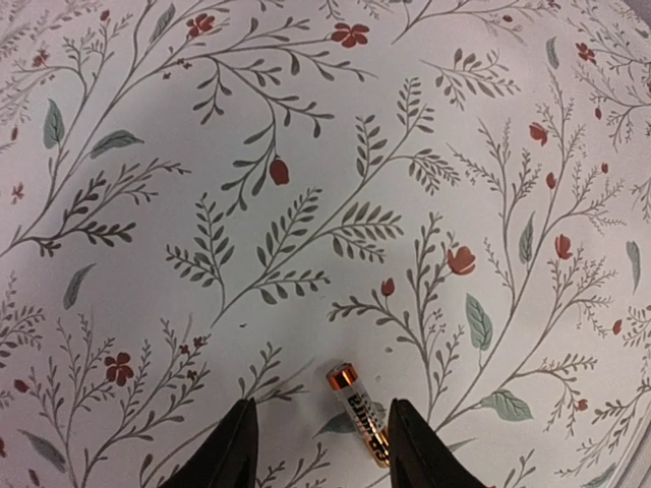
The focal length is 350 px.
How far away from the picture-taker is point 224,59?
14.1 centimetres

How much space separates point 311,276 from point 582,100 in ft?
0.60

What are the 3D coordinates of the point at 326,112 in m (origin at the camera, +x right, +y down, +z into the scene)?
(0.001, -0.053, 0.138)

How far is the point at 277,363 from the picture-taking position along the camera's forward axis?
120 mm

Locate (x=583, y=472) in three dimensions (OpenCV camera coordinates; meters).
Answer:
(0.134, 0.120, 0.114)

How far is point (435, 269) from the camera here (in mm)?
129

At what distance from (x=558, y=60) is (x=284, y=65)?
0.16 meters

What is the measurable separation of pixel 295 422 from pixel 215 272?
6.3cm

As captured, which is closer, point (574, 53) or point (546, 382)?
point (546, 382)

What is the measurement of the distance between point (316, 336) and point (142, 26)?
17.6 centimetres

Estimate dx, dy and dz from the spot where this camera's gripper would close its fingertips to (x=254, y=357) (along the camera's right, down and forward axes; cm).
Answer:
(-2.5, -0.9, 2.7)

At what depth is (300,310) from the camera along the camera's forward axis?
124 mm

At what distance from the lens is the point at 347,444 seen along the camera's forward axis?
4.54 inches

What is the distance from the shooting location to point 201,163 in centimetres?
13.2

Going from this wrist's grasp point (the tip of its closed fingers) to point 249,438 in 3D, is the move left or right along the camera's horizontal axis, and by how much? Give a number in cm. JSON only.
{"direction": "left", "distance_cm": 2.0}

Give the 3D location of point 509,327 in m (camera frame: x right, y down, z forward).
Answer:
(0.077, 0.037, 0.126)

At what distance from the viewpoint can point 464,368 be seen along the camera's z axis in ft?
0.40

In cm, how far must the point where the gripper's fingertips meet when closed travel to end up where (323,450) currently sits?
3.5

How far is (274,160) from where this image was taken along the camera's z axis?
0.437ft

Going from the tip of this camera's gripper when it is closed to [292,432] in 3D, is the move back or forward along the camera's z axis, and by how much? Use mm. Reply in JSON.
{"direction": "forward", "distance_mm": 23}

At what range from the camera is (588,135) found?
0.482 ft

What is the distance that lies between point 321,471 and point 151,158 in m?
0.14

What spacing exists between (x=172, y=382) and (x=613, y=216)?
8.80 inches
